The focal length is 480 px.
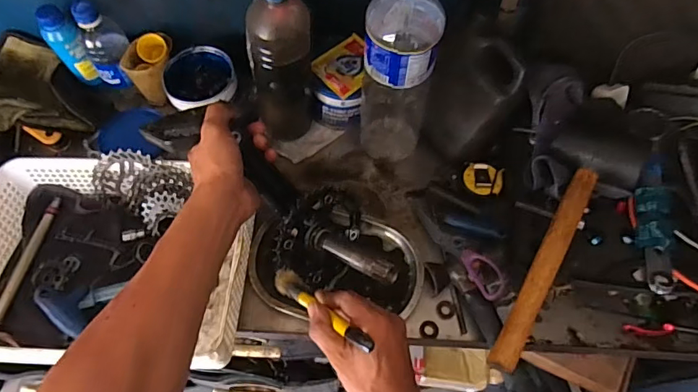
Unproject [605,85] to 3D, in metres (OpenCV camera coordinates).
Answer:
(0.363, -0.157, 0.669)

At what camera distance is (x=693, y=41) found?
0.616 m

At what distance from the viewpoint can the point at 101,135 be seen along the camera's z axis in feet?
2.377

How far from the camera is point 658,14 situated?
605 millimetres

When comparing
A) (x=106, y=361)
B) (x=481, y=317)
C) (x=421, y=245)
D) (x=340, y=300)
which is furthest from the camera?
(x=421, y=245)

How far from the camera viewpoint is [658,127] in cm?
64.3

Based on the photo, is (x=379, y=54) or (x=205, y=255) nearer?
(x=205, y=255)

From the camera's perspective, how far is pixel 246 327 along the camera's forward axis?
1.982ft

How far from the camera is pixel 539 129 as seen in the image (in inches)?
26.11

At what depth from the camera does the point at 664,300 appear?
62.2cm

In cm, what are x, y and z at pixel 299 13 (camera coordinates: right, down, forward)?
(-5.7, -21.1, 54.5)

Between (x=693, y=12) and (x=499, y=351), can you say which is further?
(x=693, y=12)

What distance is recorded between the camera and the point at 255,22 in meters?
0.546

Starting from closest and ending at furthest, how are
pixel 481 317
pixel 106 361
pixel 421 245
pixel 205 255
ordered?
pixel 106 361
pixel 205 255
pixel 481 317
pixel 421 245

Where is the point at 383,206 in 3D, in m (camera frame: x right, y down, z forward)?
(0.051, 0.014, 0.686)

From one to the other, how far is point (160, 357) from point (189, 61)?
48.9cm

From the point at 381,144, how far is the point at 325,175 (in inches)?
4.01

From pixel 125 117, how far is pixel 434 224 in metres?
0.494

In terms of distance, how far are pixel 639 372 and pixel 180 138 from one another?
0.984m

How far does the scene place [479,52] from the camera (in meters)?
0.602

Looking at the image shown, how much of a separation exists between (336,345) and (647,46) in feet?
1.837

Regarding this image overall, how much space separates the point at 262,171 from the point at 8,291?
0.353 meters

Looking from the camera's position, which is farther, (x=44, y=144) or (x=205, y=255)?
(x=44, y=144)
